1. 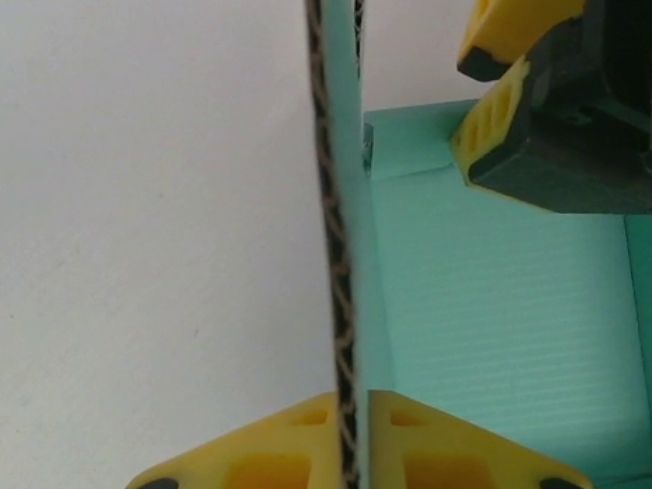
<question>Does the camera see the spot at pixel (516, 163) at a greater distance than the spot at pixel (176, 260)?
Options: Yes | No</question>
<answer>No</answer>
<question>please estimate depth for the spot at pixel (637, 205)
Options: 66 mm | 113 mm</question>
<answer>113 mm</answer>
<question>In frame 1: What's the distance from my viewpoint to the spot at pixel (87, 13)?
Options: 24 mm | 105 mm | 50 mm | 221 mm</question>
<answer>221 mm</answer>
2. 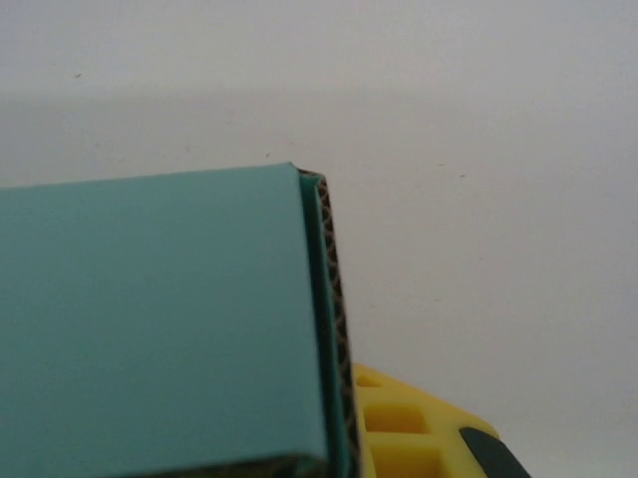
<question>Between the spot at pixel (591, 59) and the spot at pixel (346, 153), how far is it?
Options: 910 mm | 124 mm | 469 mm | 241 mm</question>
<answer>124 mm</answer>
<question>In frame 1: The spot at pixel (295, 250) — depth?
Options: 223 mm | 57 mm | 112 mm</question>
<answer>223 mm</answer>
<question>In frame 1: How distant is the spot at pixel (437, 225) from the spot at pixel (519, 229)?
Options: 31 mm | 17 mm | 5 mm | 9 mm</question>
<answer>31 mm</answer>
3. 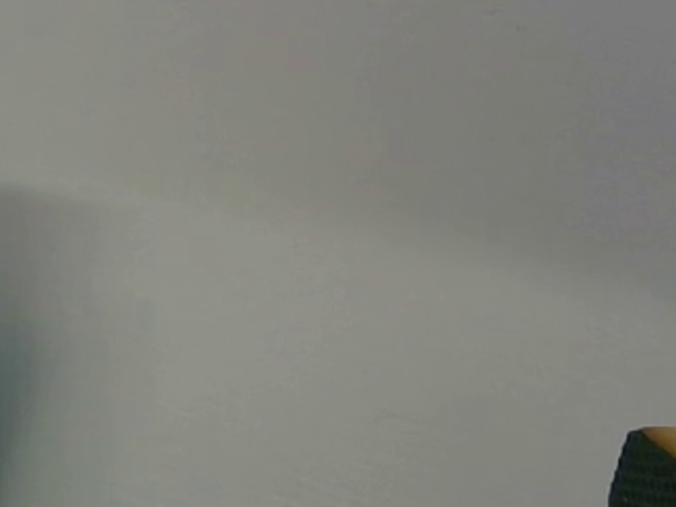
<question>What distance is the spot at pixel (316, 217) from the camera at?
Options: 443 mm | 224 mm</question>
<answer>224 mm</answer>
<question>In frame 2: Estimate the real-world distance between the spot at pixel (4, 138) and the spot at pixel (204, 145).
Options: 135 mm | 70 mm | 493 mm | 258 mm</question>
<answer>70 mm</answer>
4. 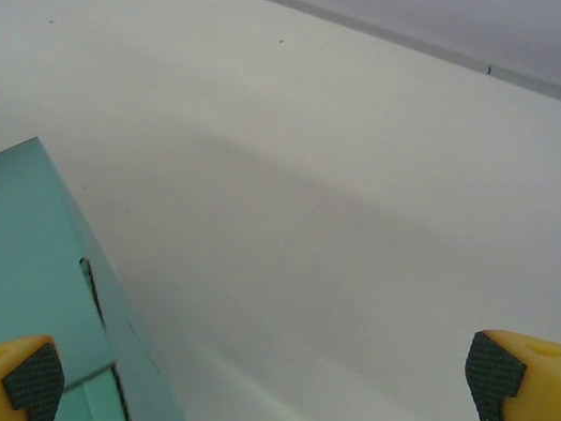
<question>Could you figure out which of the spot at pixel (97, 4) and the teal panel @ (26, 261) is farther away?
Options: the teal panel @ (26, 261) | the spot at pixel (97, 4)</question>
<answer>the spot at pixel (97, 4)</answer>
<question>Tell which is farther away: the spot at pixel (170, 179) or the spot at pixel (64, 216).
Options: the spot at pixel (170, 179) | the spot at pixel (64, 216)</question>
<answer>the spot at pixel (170, 179)</answer>
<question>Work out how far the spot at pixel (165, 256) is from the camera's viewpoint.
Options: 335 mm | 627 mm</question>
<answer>335 mm</answer>
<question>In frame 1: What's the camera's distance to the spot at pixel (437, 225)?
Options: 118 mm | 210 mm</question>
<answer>210 mm</answer>
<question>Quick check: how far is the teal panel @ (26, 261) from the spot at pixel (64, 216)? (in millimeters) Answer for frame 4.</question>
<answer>22 mm</answer>
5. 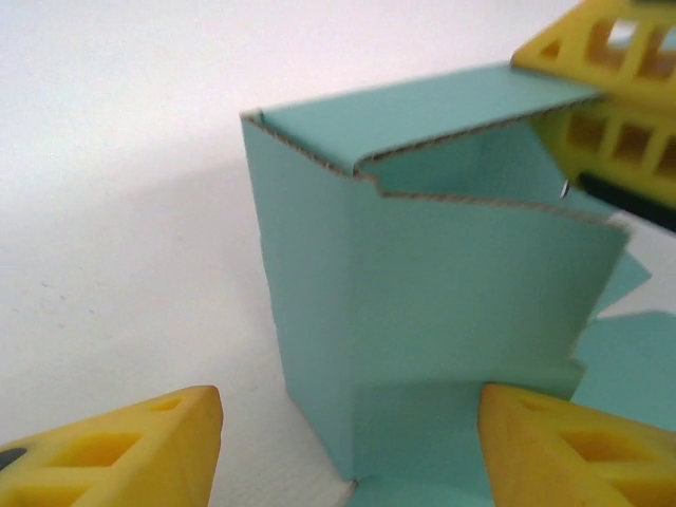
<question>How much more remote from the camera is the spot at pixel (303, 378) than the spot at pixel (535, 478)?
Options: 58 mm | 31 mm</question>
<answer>58 mm</answer>
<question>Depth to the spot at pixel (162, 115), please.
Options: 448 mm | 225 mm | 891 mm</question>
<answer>225 mm</answer>
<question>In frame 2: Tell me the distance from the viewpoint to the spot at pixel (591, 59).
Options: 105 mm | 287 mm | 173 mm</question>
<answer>173 mm</answer>
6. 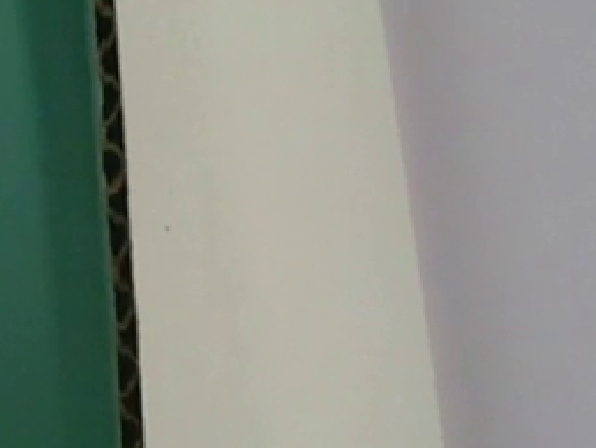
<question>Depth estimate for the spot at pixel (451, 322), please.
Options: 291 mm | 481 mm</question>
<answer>481 mm</answer>
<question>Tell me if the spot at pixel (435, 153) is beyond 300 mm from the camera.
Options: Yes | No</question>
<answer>Yes</answer>
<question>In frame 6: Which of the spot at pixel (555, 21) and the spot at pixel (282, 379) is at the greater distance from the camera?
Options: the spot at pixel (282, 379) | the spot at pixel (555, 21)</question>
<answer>the spot at pixel (555, 21)</answer>
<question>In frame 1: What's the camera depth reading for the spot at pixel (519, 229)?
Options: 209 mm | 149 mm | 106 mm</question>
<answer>209 mm</answer>
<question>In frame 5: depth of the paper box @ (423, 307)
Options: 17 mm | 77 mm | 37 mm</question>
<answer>77 mm</answer>
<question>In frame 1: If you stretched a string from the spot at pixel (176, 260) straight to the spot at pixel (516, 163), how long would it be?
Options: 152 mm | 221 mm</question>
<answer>152 mm</answer>
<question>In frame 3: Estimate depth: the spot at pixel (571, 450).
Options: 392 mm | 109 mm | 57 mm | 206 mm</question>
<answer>206 mm</answer>
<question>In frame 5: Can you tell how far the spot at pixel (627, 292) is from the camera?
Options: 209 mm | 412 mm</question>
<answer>209 mm</answer>
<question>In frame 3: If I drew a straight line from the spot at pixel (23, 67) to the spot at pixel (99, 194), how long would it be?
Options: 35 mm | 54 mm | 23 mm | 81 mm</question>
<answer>54 mm</answer>
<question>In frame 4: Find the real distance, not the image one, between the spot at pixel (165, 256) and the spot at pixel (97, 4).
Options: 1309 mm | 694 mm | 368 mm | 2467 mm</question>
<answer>368 mm</answer>
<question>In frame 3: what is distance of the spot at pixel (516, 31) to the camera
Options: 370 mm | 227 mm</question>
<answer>227 mm</answer>
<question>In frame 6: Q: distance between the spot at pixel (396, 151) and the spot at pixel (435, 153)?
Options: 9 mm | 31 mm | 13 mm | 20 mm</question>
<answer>31 mm</answer>
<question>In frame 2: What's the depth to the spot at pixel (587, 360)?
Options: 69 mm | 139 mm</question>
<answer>139 mm</answer>
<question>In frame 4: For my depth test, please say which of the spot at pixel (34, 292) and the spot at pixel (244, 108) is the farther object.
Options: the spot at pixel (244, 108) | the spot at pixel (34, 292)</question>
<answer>the spot at pixel (244, 108)</answer>
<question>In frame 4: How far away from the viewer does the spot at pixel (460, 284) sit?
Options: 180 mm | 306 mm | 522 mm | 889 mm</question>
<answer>306 mm</answer>
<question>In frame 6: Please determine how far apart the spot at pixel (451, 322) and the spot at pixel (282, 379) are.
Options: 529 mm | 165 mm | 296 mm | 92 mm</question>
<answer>165 mm</answer>
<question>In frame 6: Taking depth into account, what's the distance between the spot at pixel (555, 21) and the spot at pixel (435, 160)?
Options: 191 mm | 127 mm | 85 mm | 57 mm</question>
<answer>85 mm</answer>
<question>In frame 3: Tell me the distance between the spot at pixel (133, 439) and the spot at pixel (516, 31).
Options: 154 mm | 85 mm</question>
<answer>154 mm</answer>
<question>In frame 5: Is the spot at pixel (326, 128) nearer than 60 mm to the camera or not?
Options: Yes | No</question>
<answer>No</answer>
